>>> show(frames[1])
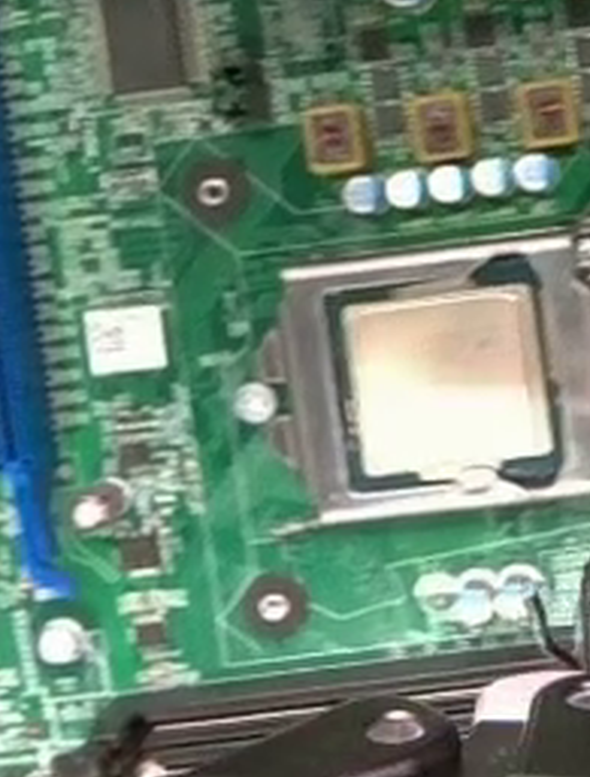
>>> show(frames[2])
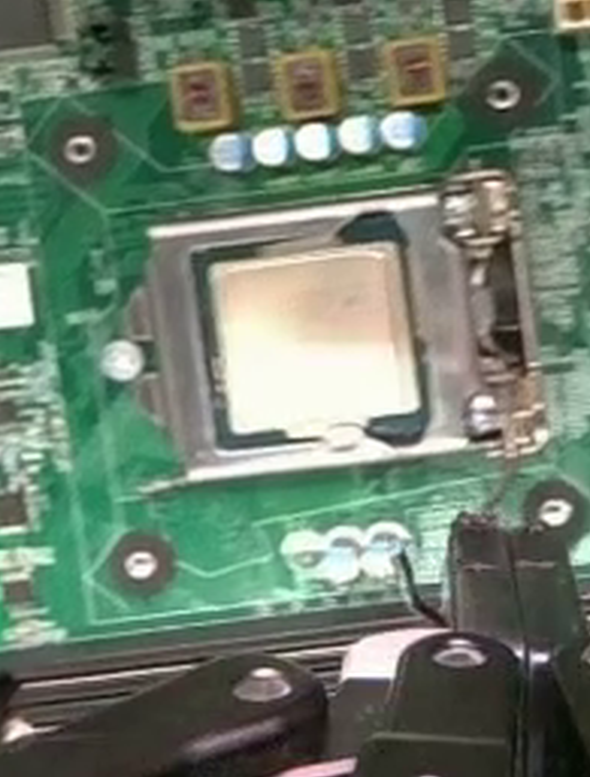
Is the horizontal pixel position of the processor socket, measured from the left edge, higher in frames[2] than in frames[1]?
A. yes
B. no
B

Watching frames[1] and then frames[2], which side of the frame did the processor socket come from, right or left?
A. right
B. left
A

